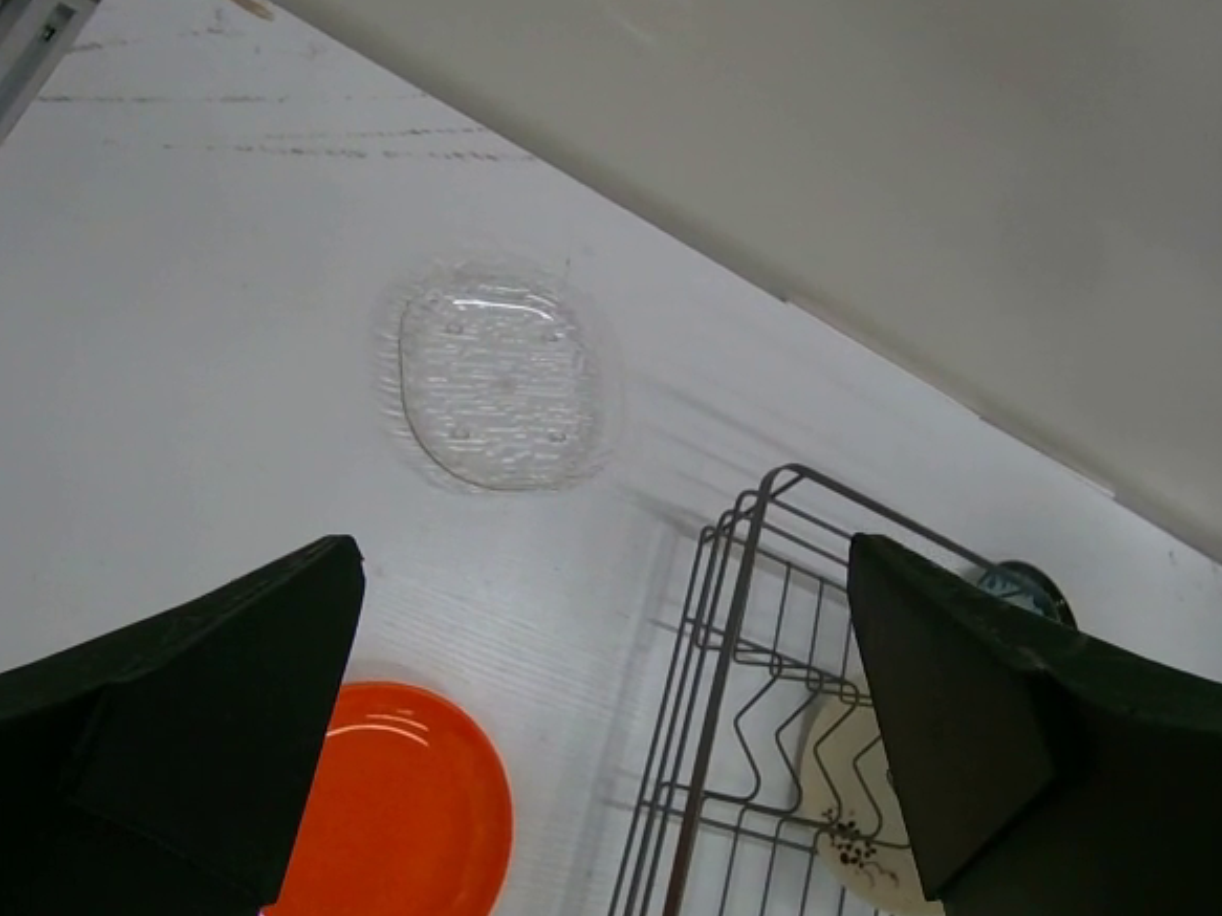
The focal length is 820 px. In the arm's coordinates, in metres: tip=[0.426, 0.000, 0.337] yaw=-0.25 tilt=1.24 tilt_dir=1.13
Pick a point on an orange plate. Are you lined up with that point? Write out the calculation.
Orange plate: pixel (403, 847)
Where the gripper would land if it went straight down: (313, 660)
Error right in the image ~ 0.052 m
Error up in the image ~ -0.092 m
Image right, in the arm's axes = (cos(yaw), sin(yaw)) = (cos(-0.25), sin(-0.25)) = (0.969, -0.247)
Image up, in the arm's axes = (-sin(yaw), cos(yaw)) = (0.247, 0.969)
Move = error right * image right + error up * image up = 0.052 * (0.969, -0.247) + (-0.092) * (0.247, 0.969) = (0.028, -0.102) m
New position = tip + move = (0.426, 0.000) + (0.028, -0.102) = (0.454, -0.102) m
Distance to move = sqrt(0.028**2 + (-0.102)**2) = 0.106 m
Lined up (within 0.02 m)? 0.106 >= 0.02, so no
